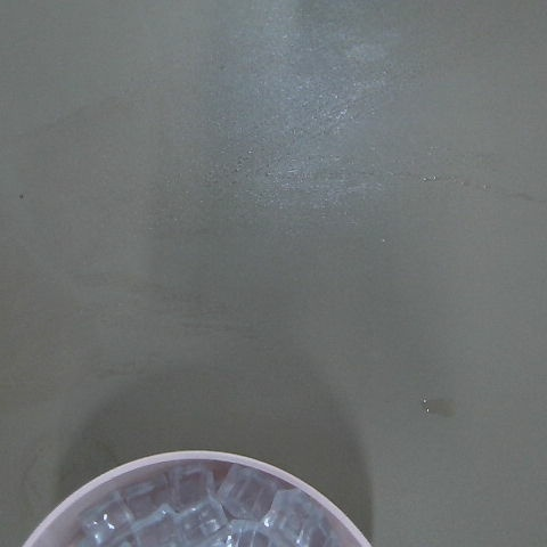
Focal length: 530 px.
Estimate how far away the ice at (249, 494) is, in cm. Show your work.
Real size ≈ 2.8 cm
Endpoints: (222, 482), (270, 504)
Size in pixels = √((270 - 222)² + (504 - 482)²) = 53 px
Depth = focal length · real size / size in pixels = 530 · 2.8 / 53 = 28.0 cm
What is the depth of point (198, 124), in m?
0.385
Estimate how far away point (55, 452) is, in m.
0.349
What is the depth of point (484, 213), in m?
0.363
